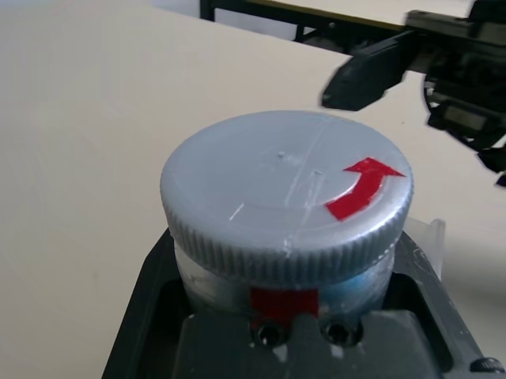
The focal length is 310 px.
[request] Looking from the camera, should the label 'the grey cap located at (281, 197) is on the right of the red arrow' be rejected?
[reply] Yes
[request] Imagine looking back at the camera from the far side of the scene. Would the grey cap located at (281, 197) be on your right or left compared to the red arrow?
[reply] Right
